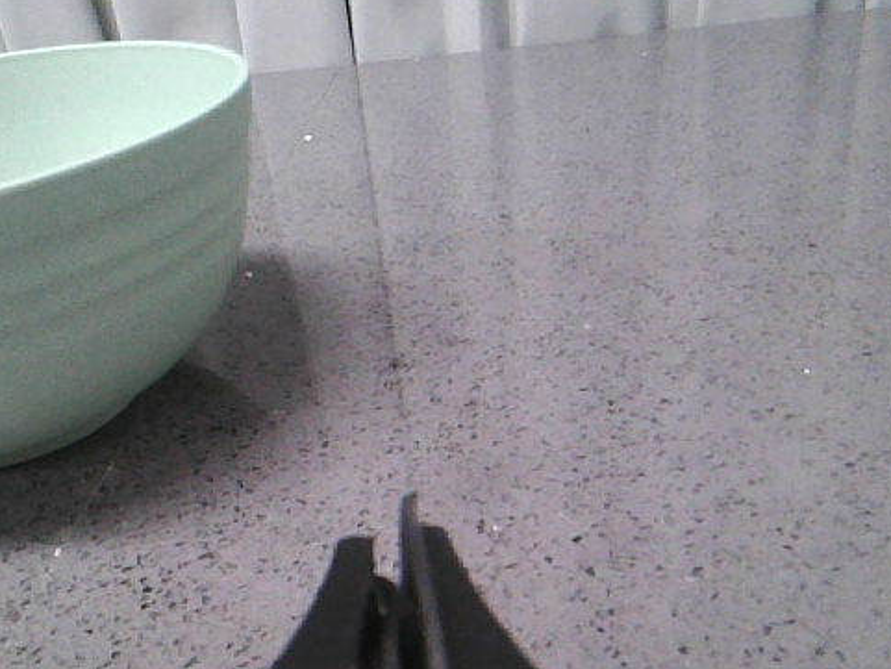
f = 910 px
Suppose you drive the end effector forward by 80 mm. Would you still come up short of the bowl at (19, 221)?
Yes

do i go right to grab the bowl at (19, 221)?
No

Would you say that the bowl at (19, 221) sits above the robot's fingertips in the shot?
Yes

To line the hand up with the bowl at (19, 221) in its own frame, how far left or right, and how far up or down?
Left by 83 mm / up by 27 mm

